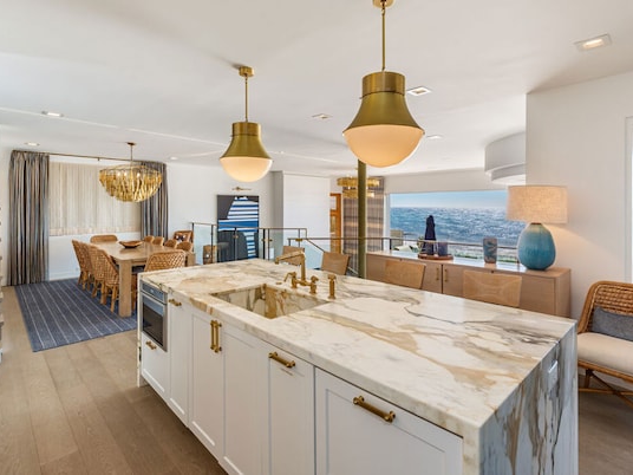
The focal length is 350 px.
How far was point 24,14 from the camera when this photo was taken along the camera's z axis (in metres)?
2.14

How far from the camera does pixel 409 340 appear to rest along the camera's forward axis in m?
1.43

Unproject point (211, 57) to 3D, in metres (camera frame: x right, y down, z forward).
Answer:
(-0.78, -1.35, 2.68)

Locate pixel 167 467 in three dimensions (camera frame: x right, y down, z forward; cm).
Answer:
(-84, 130, 204)

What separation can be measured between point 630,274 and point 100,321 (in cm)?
567

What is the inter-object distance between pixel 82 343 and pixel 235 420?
3.01 metres

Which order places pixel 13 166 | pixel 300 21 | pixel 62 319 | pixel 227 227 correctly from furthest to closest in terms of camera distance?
pixel 227 227 → pixel 13 166 → pixel 62 319 → pixel 300 21

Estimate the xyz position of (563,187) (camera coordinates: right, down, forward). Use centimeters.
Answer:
(222, -45, 306)

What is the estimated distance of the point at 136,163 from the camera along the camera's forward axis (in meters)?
8.17

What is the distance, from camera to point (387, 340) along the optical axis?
1431 mm

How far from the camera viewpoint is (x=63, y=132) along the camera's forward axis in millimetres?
5258

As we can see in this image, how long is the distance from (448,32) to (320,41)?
0.83 m

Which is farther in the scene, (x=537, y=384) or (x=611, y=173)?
(x=611, y=173)

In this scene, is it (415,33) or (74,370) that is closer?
(415,33)

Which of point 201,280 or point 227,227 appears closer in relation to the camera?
point 201,280

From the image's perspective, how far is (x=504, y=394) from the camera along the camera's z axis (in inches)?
39.0

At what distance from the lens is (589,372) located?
8.66 feet

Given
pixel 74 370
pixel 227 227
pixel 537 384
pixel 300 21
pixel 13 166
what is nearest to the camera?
pixel 537 384

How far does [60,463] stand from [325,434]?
180 centimetres

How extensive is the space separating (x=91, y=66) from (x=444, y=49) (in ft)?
8.92

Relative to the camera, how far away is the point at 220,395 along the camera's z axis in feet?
6.14

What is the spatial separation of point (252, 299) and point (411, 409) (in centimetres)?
170

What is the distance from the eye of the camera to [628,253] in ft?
9.22
